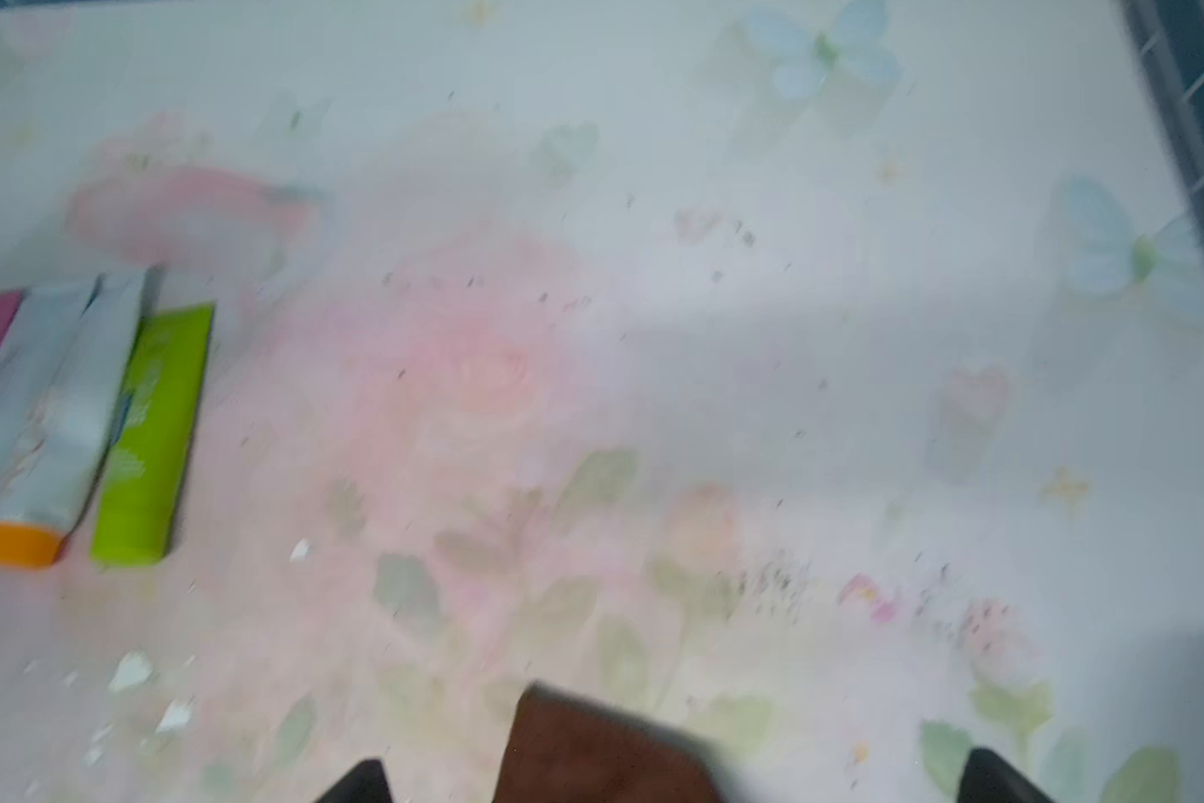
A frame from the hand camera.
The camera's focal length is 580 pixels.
Operator: Is the toothpaste tube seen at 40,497 less than 60 millimeters in width?
Robot: Yes.
Operator: Should the orange cap seen at 17,544 be moved right or left so that it lands in the horizontal middle of the photo?
Robot: right
